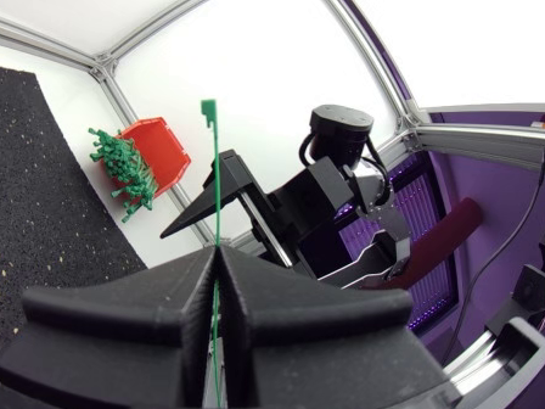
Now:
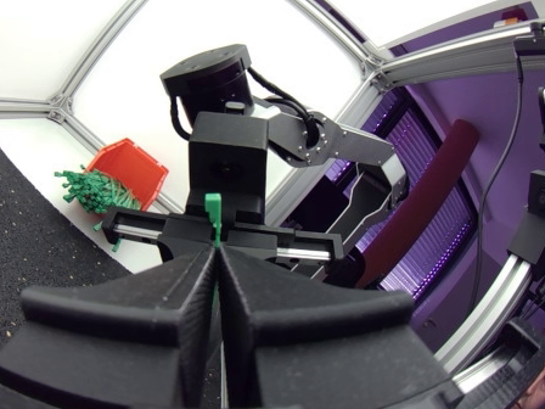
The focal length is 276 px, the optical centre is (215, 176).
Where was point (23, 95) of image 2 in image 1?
[73, 43]
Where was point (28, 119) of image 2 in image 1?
[71, 68]
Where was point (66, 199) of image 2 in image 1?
[92, 157]
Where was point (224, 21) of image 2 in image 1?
[286, 37]
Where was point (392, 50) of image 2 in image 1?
[431, 115]
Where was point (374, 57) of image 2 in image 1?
[412, 116]
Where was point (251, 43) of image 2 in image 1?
[304, 66]
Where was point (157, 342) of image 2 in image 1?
on the gripper
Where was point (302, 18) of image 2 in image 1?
[358, 58]
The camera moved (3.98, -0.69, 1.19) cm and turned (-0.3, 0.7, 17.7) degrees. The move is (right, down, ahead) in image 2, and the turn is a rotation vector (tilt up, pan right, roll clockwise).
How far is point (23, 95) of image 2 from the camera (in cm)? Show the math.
Same point in image 1: (73, 43)
Lens distortion: too large to triangulate
Estimated depth: about 59.6 cm
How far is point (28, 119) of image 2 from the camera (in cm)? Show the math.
Same point in image 1: (71, 68)
Lens distortion: too large to triangulate
Estimated depth: about 61.8 cm
